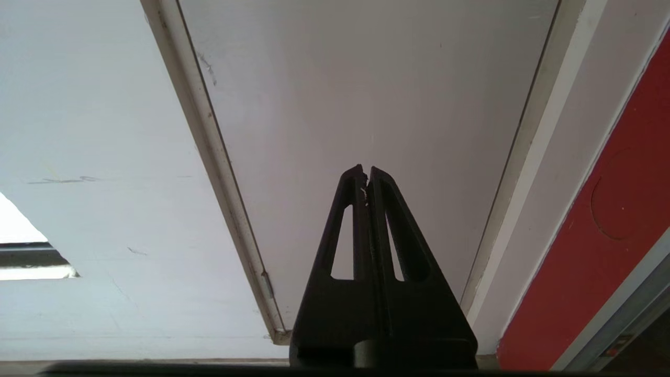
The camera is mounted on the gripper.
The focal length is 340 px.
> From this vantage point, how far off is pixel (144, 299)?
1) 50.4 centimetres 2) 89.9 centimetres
2) 89.9 centimetres
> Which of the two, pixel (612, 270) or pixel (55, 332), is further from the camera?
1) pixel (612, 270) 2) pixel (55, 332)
2) pixel (55, 332)
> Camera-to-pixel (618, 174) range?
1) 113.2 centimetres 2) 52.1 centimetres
2) 52.1 centimetres
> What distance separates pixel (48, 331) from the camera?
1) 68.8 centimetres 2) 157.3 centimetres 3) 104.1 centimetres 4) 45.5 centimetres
3) 104.1 centimetres
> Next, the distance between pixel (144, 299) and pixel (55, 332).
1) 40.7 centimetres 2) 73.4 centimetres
1) 40.7 centimetres
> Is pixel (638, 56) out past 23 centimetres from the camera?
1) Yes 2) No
1) Yes
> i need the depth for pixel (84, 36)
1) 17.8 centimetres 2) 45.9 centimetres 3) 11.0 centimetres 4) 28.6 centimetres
2) 45.9 centimetres
